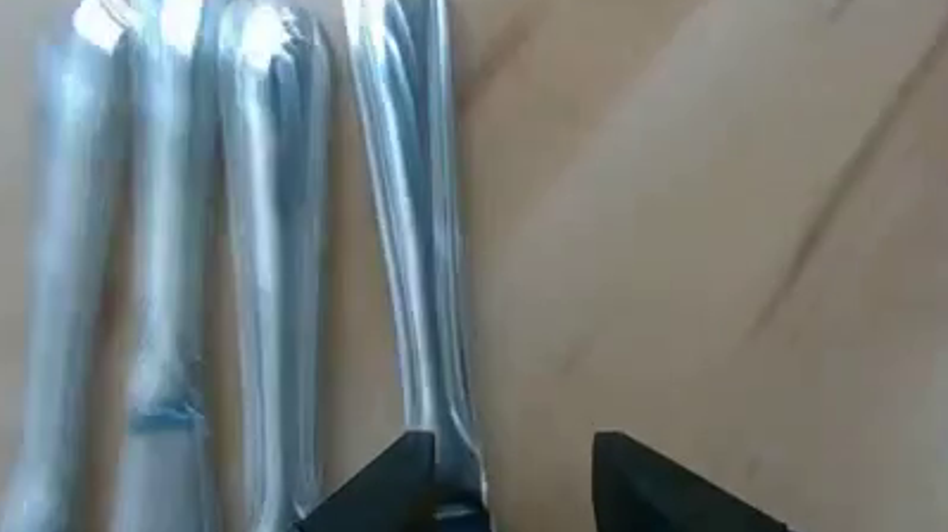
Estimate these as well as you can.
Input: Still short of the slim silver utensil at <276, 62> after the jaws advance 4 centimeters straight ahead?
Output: Yes
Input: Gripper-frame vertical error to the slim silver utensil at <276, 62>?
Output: 5.3 centimeters up
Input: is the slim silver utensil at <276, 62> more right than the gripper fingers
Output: No
